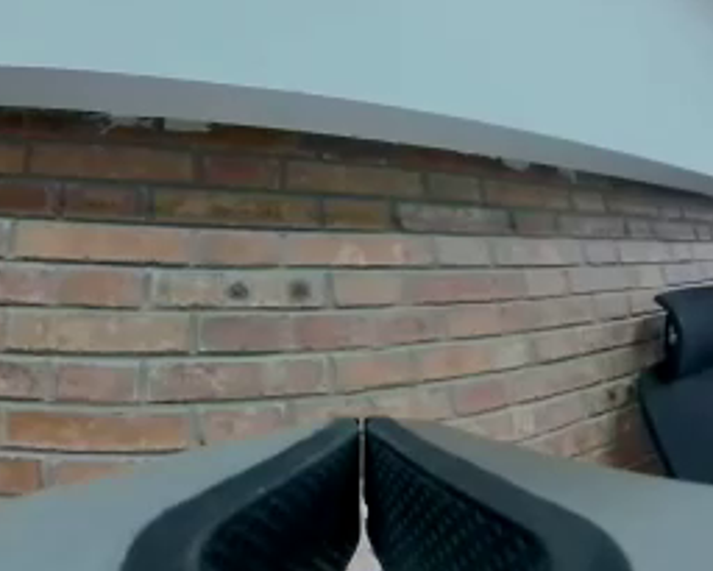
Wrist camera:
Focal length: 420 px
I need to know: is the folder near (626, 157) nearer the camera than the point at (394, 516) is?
This photo doesn't show any folder.
Estimate depth: the point at (413, 101). Reply in plain English.
Estimated at 553 millimeters.
Say the depth of the point at (15, 274). Reply in plain English.
Depth: 460 millimeters.
The red brick wall near (165, 254) further away than the point at (697, 410)?
No
